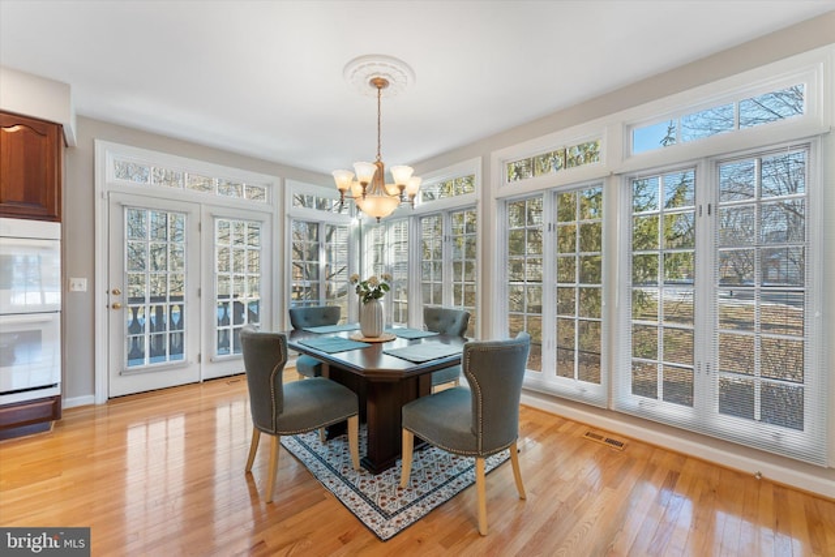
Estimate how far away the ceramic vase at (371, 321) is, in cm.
262.7
